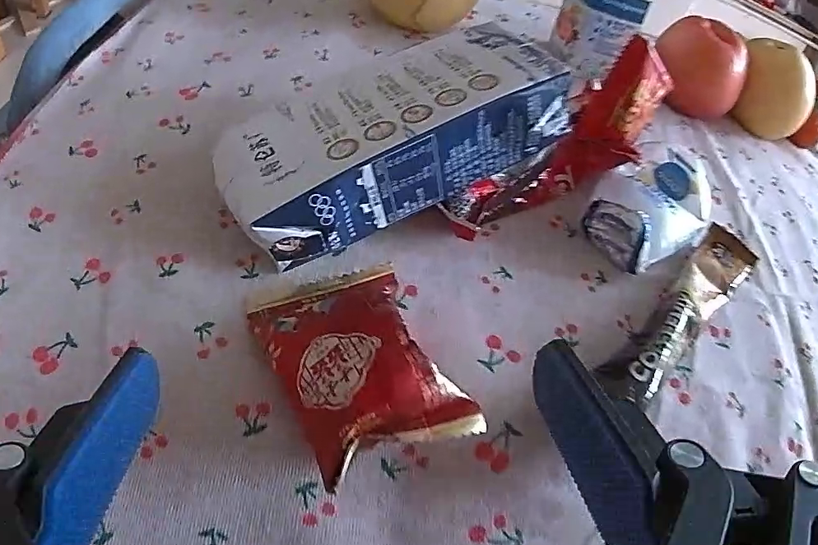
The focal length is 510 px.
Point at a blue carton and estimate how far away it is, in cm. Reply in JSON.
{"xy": [391, 137], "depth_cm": 16.5}
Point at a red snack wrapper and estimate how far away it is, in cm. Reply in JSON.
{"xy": [359, 382], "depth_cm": 12.7}
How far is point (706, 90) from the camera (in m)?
0.27
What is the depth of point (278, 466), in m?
0.14
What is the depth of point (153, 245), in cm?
18.5
